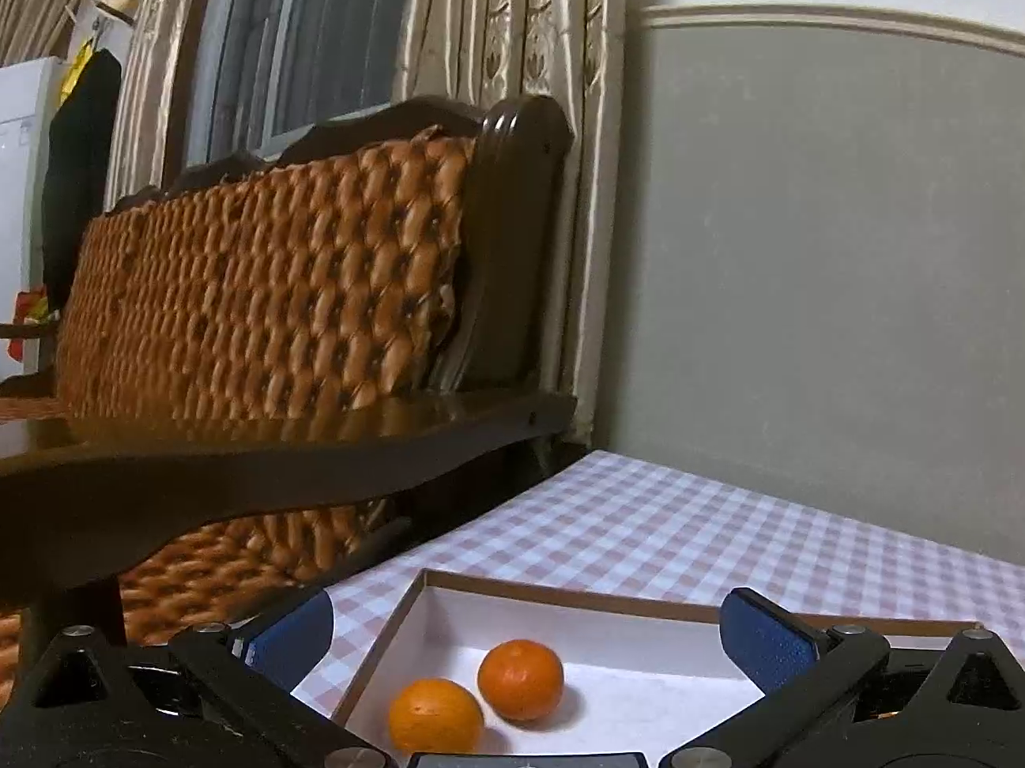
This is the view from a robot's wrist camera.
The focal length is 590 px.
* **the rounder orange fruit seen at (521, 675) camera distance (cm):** 23.5
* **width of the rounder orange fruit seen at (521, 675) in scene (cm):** 3.7
